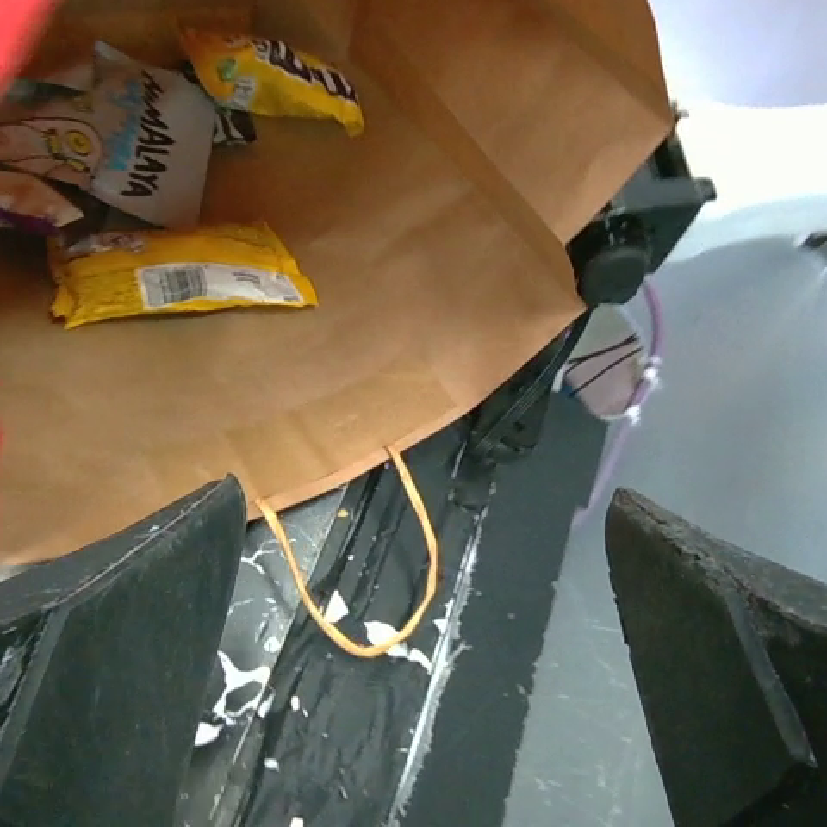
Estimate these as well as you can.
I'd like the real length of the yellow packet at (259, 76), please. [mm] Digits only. 93
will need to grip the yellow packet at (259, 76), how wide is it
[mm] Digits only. 40
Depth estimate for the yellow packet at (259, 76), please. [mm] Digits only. 378
